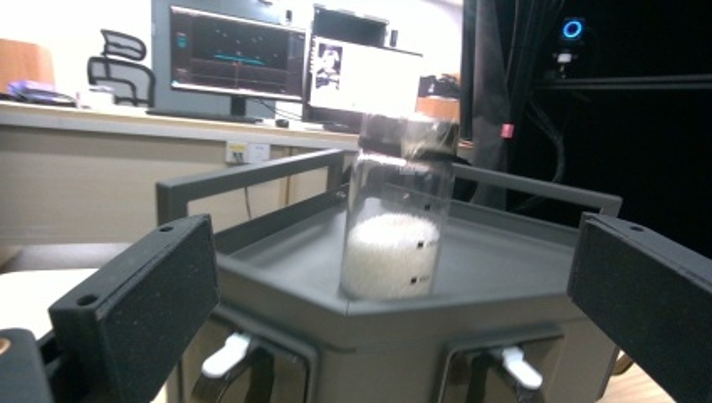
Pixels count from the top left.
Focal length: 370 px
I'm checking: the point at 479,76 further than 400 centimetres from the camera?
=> No.
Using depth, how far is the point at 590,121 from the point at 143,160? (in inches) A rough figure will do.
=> ~69 inches.
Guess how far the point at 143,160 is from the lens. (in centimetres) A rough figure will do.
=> ~142 centimetres.
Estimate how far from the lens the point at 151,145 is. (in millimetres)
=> ~1419 millimetres.
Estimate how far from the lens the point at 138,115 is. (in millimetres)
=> ~1420 millimetres.
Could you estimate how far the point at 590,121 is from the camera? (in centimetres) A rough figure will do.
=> ~143 centimetres.
